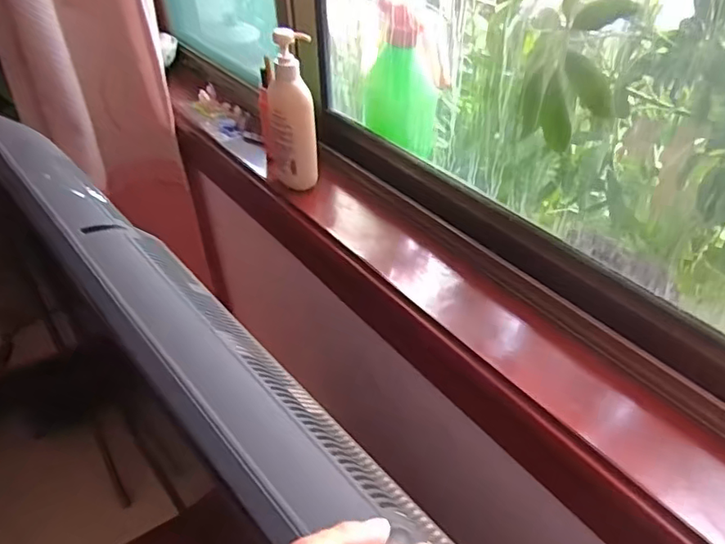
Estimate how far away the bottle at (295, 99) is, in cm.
75.2
